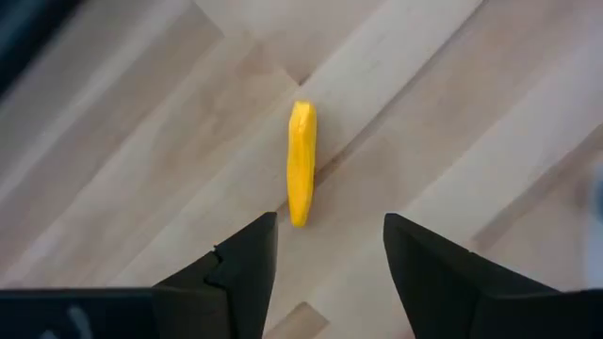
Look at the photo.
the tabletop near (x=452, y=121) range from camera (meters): 0.170
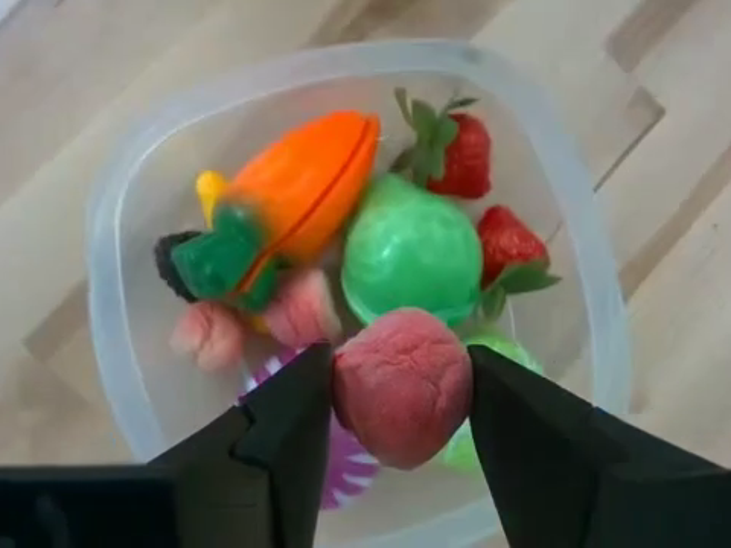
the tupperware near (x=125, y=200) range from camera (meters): 0.205
